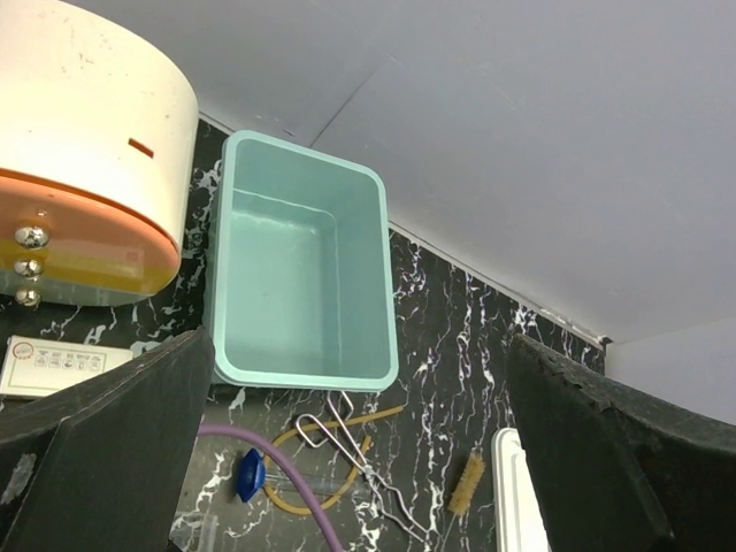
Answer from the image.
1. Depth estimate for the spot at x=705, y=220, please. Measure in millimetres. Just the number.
743
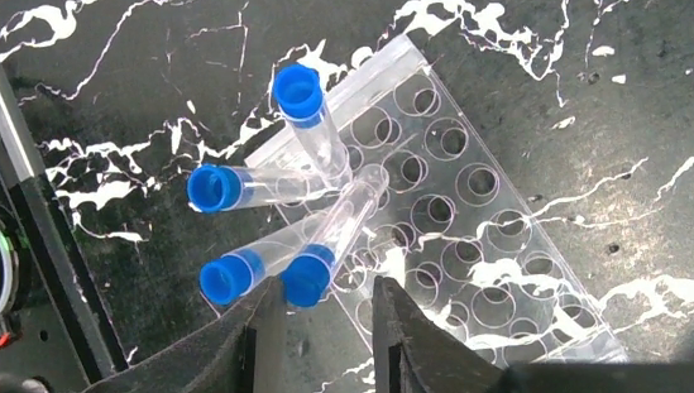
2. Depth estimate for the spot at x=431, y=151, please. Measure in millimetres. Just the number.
221
